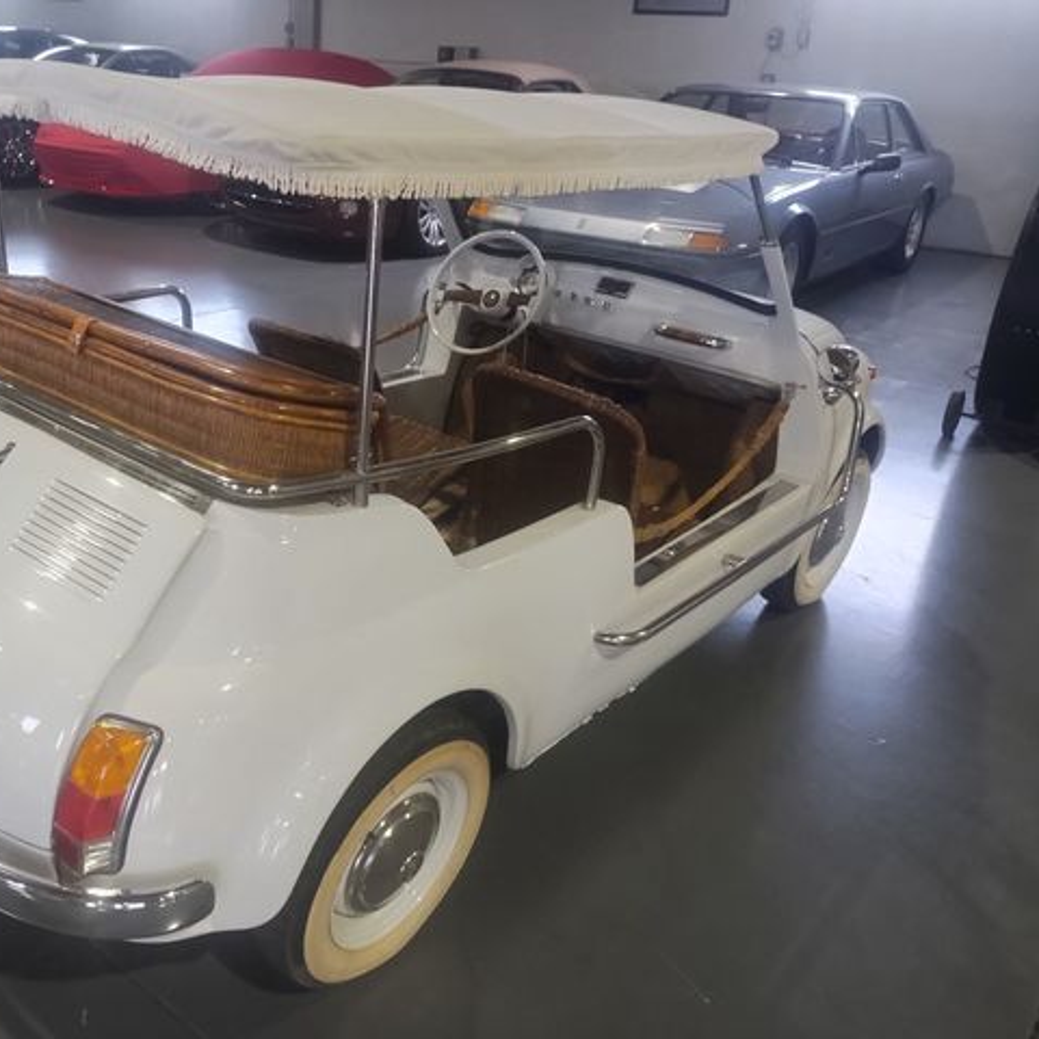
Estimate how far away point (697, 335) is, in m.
2.479
